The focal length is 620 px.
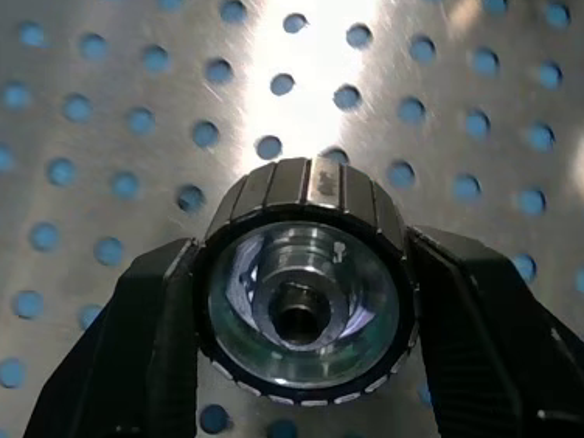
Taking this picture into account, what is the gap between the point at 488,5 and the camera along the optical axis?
155 millimetres

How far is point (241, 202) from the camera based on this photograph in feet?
0.34

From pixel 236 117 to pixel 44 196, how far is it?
2.06 inches

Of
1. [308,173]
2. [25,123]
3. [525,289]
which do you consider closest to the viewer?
[525,289]

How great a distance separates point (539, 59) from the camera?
0.15m

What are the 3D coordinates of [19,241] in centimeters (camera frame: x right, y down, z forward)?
(-6.8, 0.6, 14.9)

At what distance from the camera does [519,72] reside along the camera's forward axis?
15.4cm

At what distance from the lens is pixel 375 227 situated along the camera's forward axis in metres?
0.10

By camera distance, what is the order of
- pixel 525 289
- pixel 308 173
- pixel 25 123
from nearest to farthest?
1. pixel 525 289
2. pixel 308 173
3. pixel 25 123

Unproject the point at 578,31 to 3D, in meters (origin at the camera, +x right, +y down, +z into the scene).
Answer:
(0.072, -0.047, 0.155)

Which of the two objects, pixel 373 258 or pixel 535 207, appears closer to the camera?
pixel 373 258

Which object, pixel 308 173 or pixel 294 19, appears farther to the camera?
pixel 294 19

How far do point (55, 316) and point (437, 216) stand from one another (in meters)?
0.10

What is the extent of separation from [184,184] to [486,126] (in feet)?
0.25

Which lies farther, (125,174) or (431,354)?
(125,174)

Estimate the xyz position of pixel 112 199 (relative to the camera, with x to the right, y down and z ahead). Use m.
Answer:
(-0.045, -0.005, 0.150)

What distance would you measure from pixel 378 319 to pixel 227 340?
2.5cm

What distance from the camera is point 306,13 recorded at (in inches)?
6.02

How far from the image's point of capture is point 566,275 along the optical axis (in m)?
0.15

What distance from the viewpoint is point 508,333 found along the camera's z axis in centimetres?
7.4

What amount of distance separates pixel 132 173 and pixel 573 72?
11.3 cm

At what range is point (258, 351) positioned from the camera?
0.342 ft

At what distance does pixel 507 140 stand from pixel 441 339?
79 millimetres
